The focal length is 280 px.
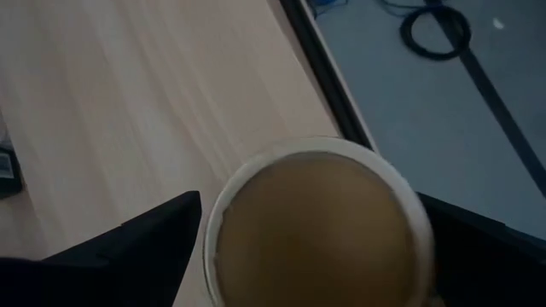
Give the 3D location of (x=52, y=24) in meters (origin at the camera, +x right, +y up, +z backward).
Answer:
(-0.159, 0.093, -0.196)

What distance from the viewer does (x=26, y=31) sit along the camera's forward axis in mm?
195

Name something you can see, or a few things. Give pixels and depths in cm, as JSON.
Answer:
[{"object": "cap", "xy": [316, 225], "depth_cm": 7.5}]

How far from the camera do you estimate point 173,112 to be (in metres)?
0.187

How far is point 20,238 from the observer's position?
0.996 feet

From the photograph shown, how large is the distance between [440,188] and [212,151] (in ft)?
3.890

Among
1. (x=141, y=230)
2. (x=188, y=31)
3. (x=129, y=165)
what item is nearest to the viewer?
(x=141, y=230)

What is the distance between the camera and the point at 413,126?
1.166 meters

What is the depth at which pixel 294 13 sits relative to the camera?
359 millimetres

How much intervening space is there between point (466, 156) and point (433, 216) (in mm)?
1303

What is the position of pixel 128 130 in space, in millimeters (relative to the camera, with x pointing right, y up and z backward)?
(-97, 16, -183)

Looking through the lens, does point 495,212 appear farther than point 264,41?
Yes

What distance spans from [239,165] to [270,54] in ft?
0.273

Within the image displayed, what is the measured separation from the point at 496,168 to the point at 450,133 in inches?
9.37

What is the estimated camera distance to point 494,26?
4.205 feet

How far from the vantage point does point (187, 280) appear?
167 millimetres

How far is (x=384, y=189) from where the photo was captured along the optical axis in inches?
2.97

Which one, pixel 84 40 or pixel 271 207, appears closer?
pixel 271 207
